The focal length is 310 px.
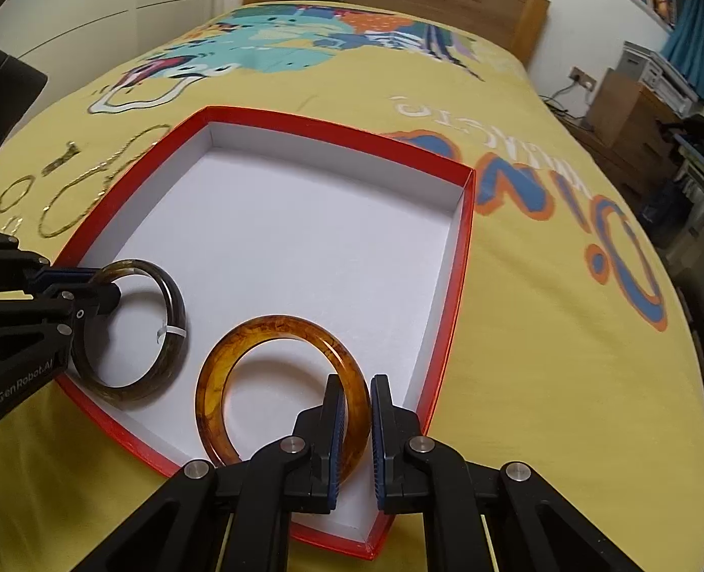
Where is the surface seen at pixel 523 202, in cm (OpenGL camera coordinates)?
(15.2, 7.7, -24.1)

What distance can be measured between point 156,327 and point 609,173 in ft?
5.858

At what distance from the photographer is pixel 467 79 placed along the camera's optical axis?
2.004 feet

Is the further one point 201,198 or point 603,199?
point 603,199

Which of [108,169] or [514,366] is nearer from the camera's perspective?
[514,366]

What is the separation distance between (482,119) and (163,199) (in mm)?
429

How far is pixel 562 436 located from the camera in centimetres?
12.6

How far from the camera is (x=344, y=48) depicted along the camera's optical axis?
1.962 ft

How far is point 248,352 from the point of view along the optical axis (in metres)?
0.138

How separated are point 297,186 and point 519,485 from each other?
0.208m

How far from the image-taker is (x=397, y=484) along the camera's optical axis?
2.58 inches

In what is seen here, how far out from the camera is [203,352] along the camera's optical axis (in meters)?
0.135

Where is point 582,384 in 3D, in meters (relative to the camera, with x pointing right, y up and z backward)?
(0.140, -0.058, -0.145)

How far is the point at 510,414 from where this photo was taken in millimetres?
133

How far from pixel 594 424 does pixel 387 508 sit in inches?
6.05

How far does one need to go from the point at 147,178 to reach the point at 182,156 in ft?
0.119

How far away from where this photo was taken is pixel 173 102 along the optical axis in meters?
0.298

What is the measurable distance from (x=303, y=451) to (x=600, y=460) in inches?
6.75

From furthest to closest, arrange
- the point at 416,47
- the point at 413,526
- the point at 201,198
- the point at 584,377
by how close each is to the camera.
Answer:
the point at 416,47 → the point at 201,198 → the point at 584,377 → the point at 413,526

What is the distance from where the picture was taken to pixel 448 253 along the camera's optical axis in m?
0.176

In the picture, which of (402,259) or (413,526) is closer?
(413,526)

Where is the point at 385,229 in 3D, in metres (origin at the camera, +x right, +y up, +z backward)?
(0.021, 0.036, -0.195)

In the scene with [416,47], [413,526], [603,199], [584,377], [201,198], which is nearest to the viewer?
[413,526]
